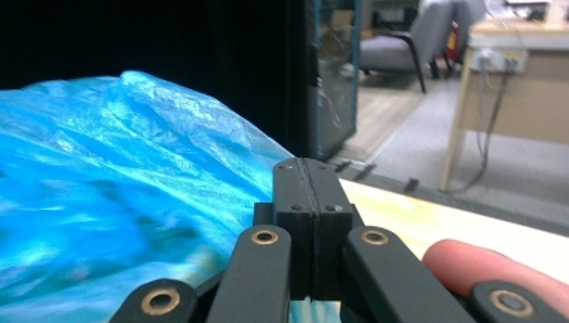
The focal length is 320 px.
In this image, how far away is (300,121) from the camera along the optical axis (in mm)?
1506

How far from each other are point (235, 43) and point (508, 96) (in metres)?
1.134

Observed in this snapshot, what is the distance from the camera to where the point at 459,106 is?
4.701 ft

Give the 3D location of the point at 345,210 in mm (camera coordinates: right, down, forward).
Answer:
(15, 12, 81)

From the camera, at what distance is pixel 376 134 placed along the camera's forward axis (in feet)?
7.375

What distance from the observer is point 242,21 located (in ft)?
4.443

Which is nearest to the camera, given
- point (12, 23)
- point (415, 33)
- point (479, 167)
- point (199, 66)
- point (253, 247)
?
point (253, 247)

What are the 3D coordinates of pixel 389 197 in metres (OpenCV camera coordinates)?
(0.146, 0.050, 0.454)

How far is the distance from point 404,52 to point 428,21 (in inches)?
12.66

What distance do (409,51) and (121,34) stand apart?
2.535m

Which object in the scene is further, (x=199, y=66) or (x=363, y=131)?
(x=363, y=131)

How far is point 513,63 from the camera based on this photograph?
4.055ft

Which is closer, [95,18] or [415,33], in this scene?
[95,18]

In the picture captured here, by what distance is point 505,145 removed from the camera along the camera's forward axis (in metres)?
2.020

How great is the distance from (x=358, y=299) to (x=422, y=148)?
214.6 cm

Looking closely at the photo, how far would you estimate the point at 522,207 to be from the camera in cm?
147.7

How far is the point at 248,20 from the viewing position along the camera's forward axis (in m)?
1.337

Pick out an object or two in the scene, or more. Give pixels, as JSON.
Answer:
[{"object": "blue plastic bag", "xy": [100, 189]}]
